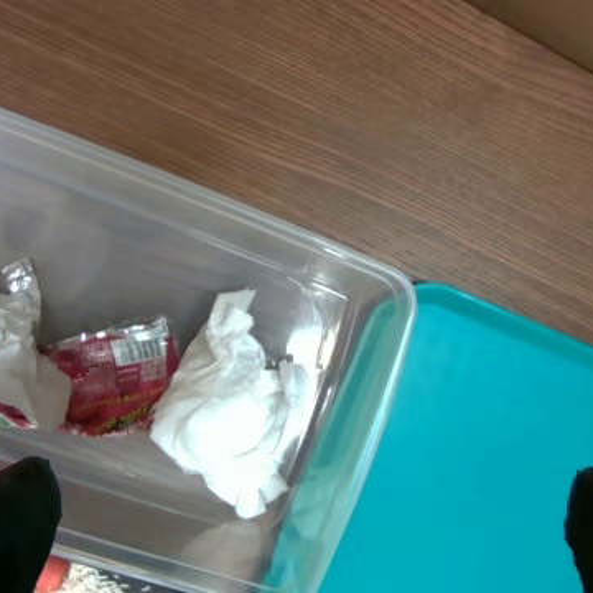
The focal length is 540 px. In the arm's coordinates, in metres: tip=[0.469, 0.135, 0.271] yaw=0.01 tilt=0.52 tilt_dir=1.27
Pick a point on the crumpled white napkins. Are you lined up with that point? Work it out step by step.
Crumpled white napkins: pixel (229, 404)
Spot straight below the gripper: (246, 366)
Gap right in the image: about -0.010 m
Gap up in the image: about -0.021 m
Image right, in the arm's axes = (cos(yaw), sin(yaw)) = (cos(0.01), sin(0.01)) = (1.000, 0.010)
Image up, in the arm's axes = (-sin(yaw), cos(yaw)) = (-0.010, 1.000)
Move = gap right * image right + gap up * image up = -0.010 * (1.000, 0.010) + (-0.021) * (-0.010, 1.000) = (-0.010, -0.021) m
New position = tip + move = (0.469, 0.135) + (-0.010, -0.021) = (0.459, 0.114) m
Length of the move = sqrt((-0.010)^2 + (-0.021)^2) = 0.023 m
Lined up (within 0.02 m)? 0.023 >= 0.02, so no
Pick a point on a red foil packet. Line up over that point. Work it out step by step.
Red foil packet: pixel (107, 378)
Spot straight below the gripper: (246, 366)
Gap right in the image: about -0.085 m
Gap up in the image: about -0.009 m
Image right, in the arm's axes = (cos(yaw), sin(yaw)) = (cos(0.01), sin(0.01)) = (1.000, 0.010)
Image up, in the arm's axes = (-sin(yaw), cos(yaw)) = (-0.010, 1.000)
Move = gap right * image right + gap up * image up = -0.085 * (1.000, 0.010) + (-0.009) * (-0.010, 1.000) = (-0.085, -0.010) m
New position = tip + move = (0.469, 0.135) + (-0.085, -0.010) = (0.384, 0.125) m
Length of the move = sqrt((-0.085)^2 + (-0.010)^2) = 0.086 m
Lined up before the move (within 0.02 m)? 0.086 >= 0.02, so no
